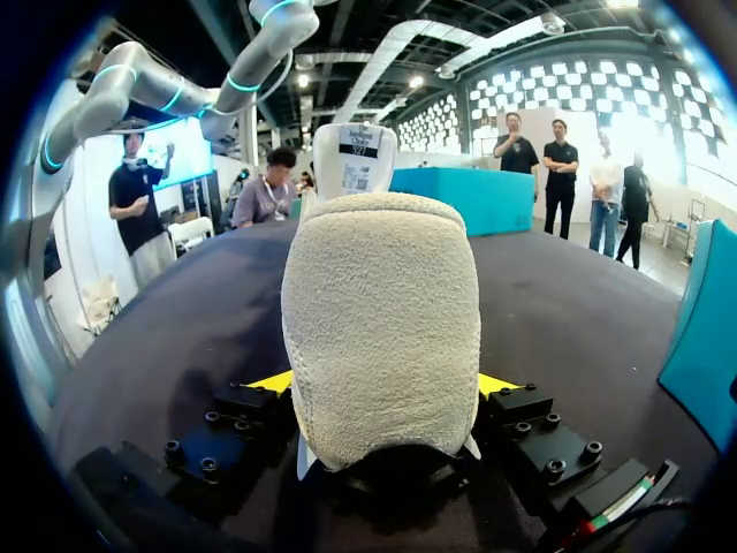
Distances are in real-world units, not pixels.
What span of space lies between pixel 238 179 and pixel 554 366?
14.884 ft

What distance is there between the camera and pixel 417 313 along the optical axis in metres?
0.067

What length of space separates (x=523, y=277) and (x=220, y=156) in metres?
5.998

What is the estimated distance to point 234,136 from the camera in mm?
4377

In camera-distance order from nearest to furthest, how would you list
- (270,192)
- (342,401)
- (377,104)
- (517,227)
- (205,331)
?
(342,401) → (205,331) → (517,227) → (270,192) → (377,104)

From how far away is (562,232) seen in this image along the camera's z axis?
2330mm

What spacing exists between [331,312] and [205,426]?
61mm

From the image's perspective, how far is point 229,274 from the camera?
0.359 meters

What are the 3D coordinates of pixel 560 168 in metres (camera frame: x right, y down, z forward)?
(1.854, -1.208, 1.845)

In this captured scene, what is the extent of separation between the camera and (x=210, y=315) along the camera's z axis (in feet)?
0.784

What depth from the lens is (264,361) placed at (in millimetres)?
173

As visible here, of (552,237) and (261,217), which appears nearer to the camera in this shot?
(552,237)

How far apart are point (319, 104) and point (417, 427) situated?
25.376 ft

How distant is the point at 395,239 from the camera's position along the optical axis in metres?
0.067

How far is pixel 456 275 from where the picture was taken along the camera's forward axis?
0.070 meters

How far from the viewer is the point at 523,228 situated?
51.1 centimetres

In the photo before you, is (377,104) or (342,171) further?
(377,104)

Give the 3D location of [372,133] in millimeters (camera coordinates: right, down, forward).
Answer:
(-9, -113, 157)

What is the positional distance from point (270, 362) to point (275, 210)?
5.393 feet

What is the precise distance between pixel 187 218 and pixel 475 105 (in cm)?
628.0

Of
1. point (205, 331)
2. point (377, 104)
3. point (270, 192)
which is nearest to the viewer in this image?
point (205, 331)

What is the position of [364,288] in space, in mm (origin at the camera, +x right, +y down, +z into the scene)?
(-5, 1, 66)

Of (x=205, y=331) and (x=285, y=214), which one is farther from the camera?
(x=285, y=214)
